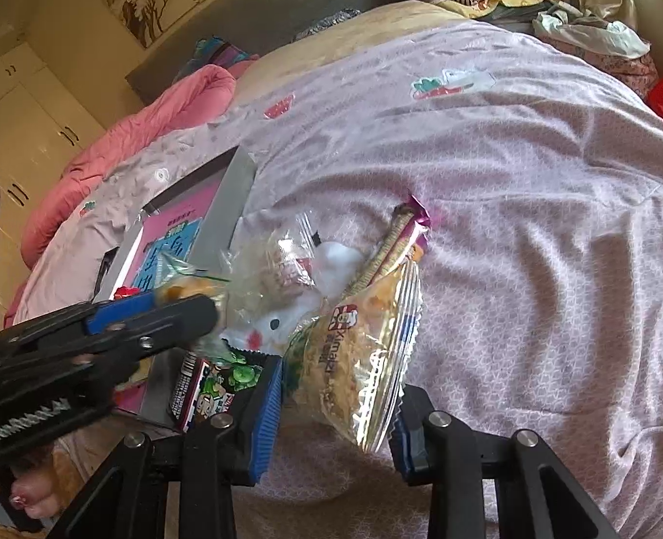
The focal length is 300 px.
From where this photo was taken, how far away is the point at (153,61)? 1.575 meters
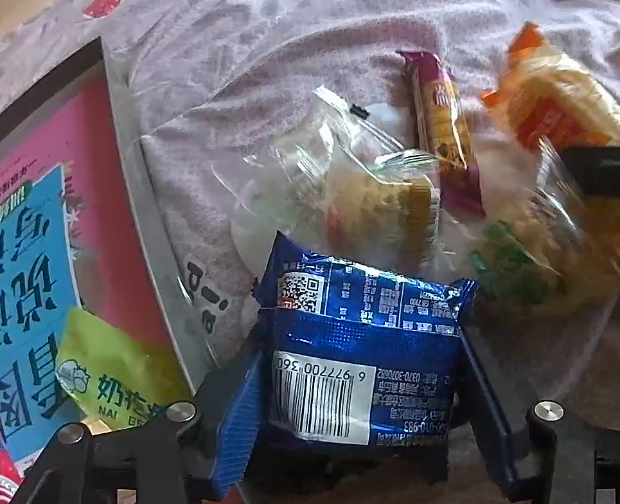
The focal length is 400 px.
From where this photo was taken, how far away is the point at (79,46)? 0.301 meters
